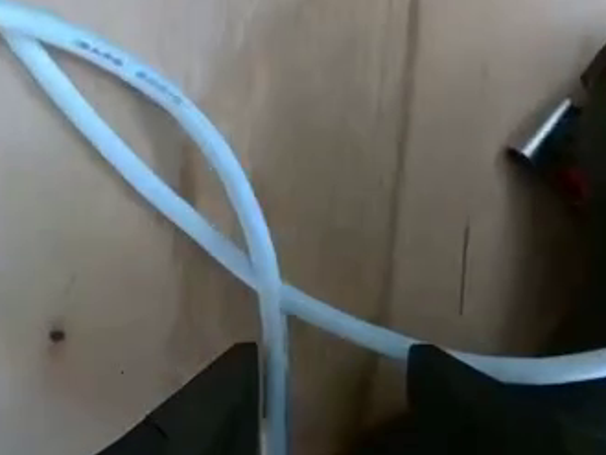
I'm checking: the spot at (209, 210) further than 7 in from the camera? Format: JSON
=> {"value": false}
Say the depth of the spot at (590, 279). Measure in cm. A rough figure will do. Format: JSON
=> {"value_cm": 12}
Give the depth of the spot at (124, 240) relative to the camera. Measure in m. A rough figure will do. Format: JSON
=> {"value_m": 0.12}
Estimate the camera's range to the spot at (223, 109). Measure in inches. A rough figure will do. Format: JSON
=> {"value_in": 5}
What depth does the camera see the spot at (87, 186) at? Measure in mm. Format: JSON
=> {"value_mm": 112}
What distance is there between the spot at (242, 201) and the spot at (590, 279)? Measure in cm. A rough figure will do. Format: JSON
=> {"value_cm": 7}
